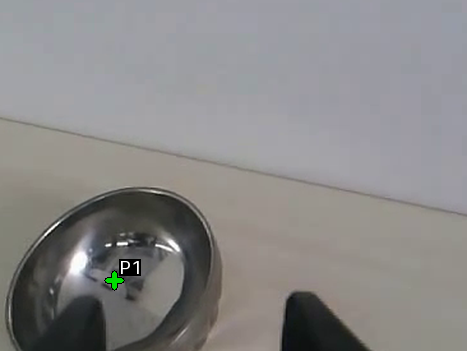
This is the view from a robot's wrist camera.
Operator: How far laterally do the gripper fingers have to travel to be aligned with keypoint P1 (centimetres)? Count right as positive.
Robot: -4.9
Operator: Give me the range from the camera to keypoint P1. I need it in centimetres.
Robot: 41.2
